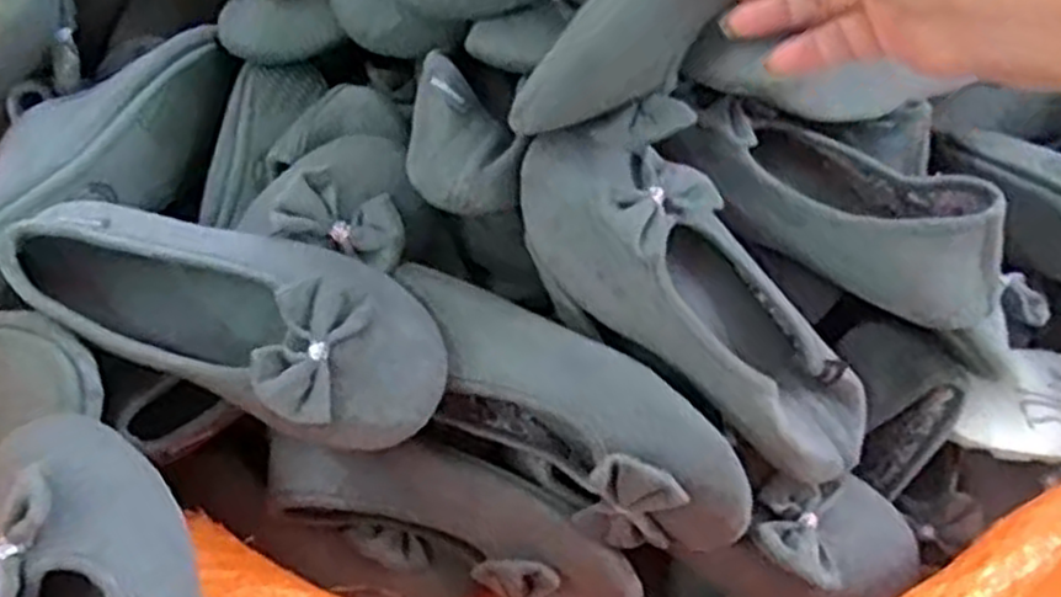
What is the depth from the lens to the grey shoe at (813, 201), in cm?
52.2
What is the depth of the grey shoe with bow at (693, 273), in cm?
48.4
